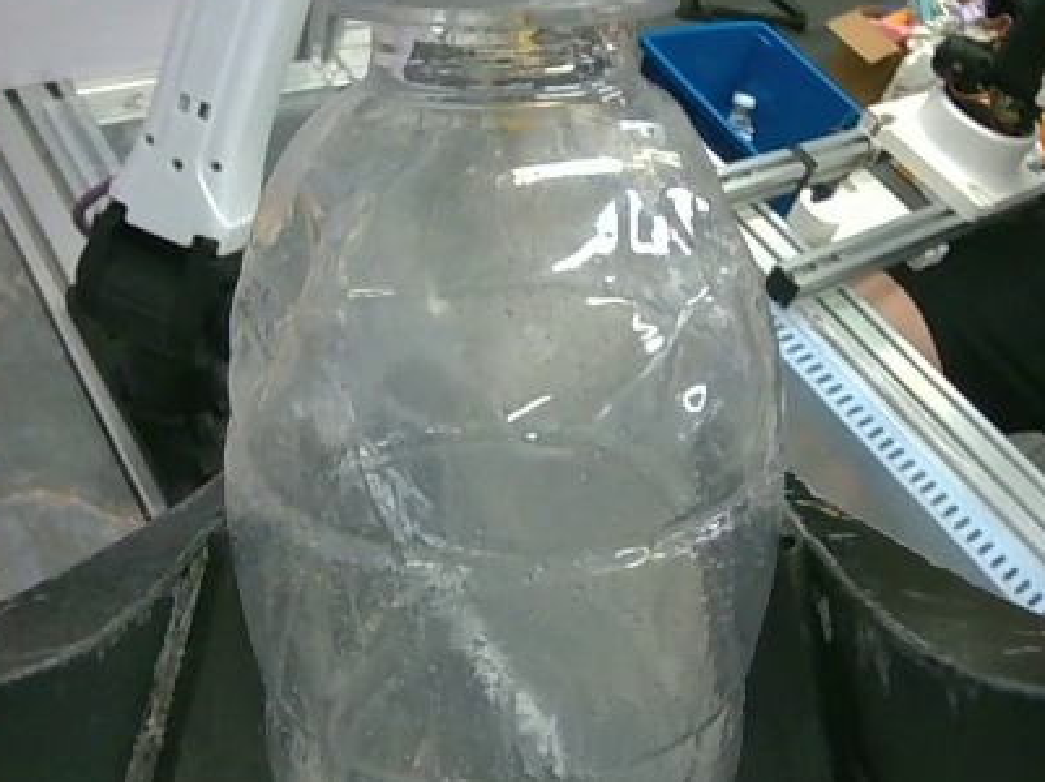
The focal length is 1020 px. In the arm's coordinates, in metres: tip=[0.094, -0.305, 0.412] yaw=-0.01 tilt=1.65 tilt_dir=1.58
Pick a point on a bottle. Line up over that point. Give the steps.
Bottle: pixel (504, 467)
Spot straight below the gripper: below the picture
Gap right in the picture ≈ -0.012 m
Gap up in the picture ≈ -0.042 m (measured parallel to the ground, though from here the point appears above the landing spot)
Picture right, in the arm's axes = (cos(yaw), sin(yaw)) = (cos(-0.01), sin(-0.01)) = (1.000, -0.010)
Picture up, in the arm's axes = (-sin(yaw), cos(yaw)) = (0.010, 1.000)
Move = gap right × picture right + gap up × picture up = -0.012 × (1.000, -0.010) + (-0.042) × (0.010, 1.000) = (-0.012, -0.042) m
New position = tip + move = (0.094, -0.305) + (-0.012, -0.042) = (0.082, -0.347) m
Distance to move = √((-0.012)² + (-0.042)²) = 0.044 m
Lined up before moving (within 0.02 m)? 0.044 ≥ 0.02, so no
